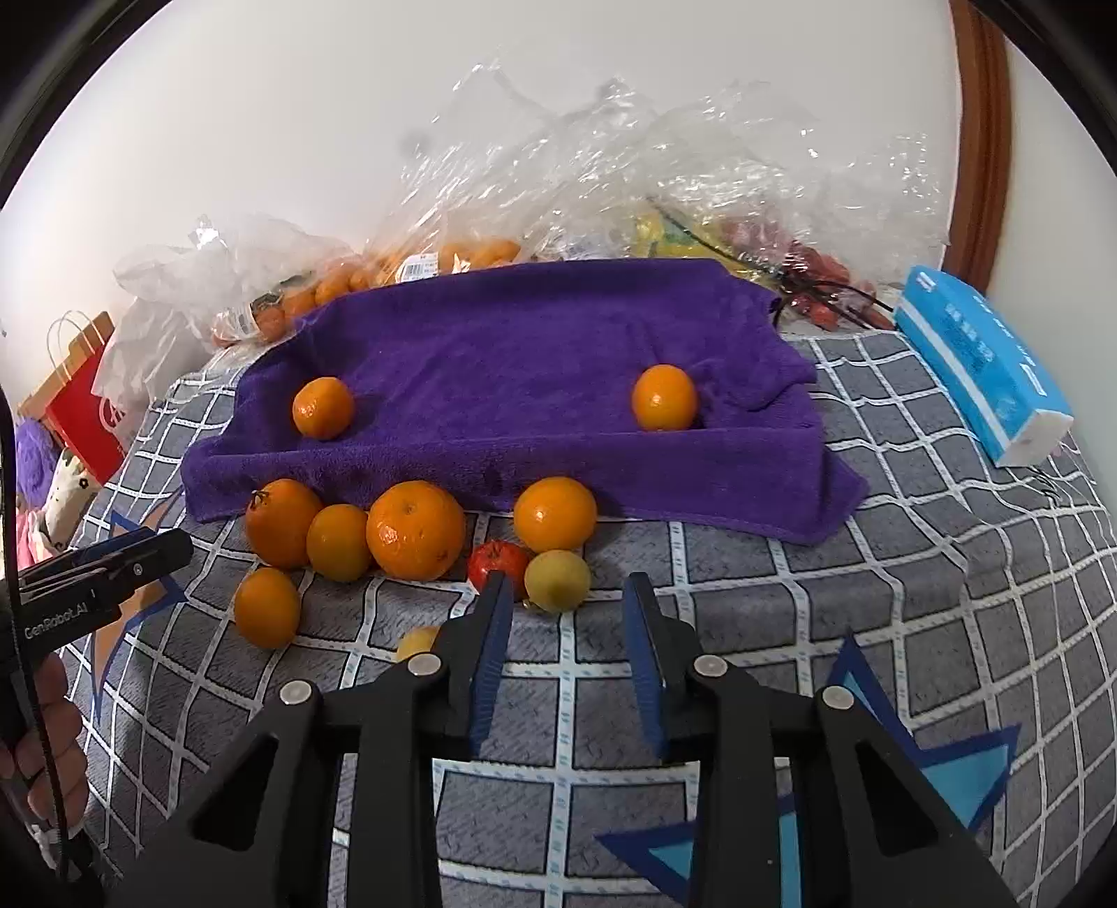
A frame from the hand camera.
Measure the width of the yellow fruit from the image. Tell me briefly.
Probably around 2.4 centimeters.
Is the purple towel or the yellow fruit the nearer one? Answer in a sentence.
The yellow fruit is nearer the lens.
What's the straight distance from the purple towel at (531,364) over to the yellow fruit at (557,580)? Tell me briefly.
Somewhere around 16.3 centimeters.
